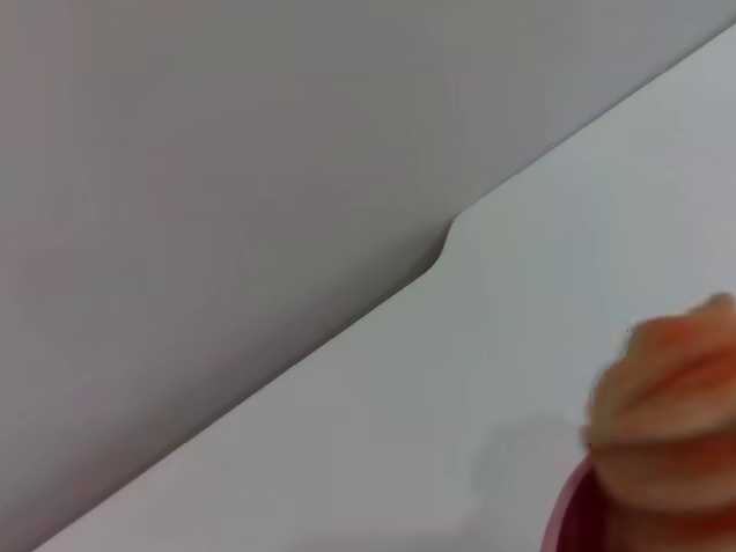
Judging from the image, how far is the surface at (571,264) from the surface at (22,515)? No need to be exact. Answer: About 34 centimetres.
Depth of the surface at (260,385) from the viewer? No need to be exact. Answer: Maybe 44 centimetres.
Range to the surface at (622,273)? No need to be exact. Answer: Maybe 43 centimetres.
